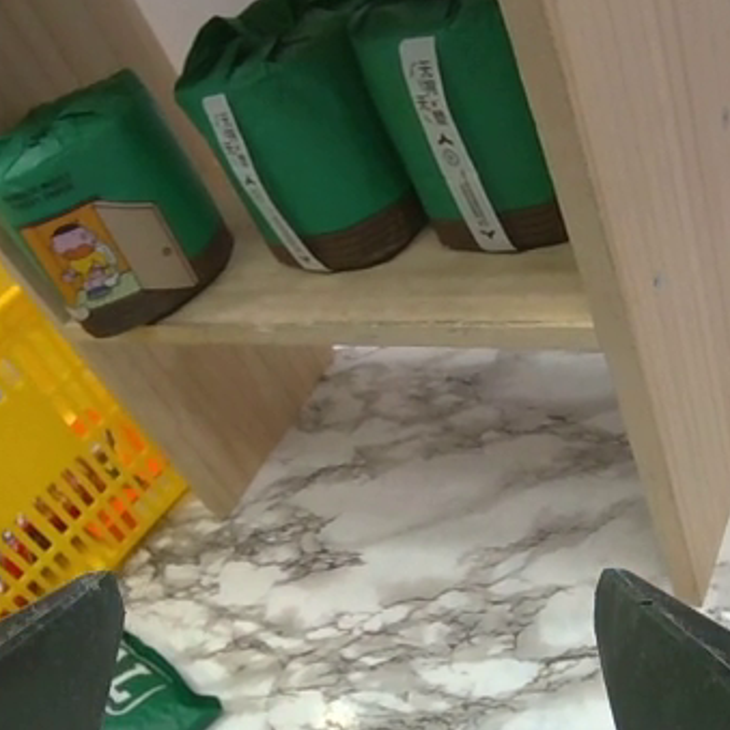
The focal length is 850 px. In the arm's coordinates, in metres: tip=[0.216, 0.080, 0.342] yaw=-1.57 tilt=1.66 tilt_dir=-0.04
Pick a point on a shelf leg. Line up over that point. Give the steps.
Shelf leg: pixel (627, 44)
Where the gripper would land: below the image
Error right in the image ≈ 0.095 m
Error up in the image ≈ 0.237 m
Image right, in the arm's axes = (cos(yaw), sin(yaw)) = (cos(-1.57), sin(-1.57)) = (0.001, -1.000)
Image up, in the arm's axes = (-sin(yaw), cos(yaw)) = (1.000, 0.001)
Move = error right × image right + error up × image up = 0.095 × (0.001, -1.000) + 0.237 × (1.000, 0.001) = (0.237, -0.095) m
New position = tip + move = (0.216, 0.080) + (0.237, -0.095) = (0.453, -0.015) m
Distance to move = √(0.237² + (-0.095)²) = 0.255 m
Already lined up (within 0.02 m)? 0.255 ≥ 0.02, so no
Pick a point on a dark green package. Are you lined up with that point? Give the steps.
Dark green package: pixel (431, 44)
Where the gripper would land: below the image
Error right in the image ≈ 0.027 m
Error up in the image ≈ 0.269 m
Image right, in the arm's axes = (cos(yaw), sin(yaw)) = (cos(-1.57), sin(-1.57)) = (0.001, -1.000)
Image up, in the arm's axes = (-sin(yaw), cos(yaw)) = (1.000, 0.001)
Move = error right × image right + error up × image up = 0.027 × (0.001, -1.000) + 0.269 × (1.000, 0.001) = (0.269, -0.027) m
New position = tip + move = (0.216, 0.080) + (0.269, -0.027) = (0.485, 0.053) m
Distance to move = √(0.269² + (-0.027)²) = 0.270 m
Lined up (within 0.02 m)? 0.270 ≥ 0.02, so no
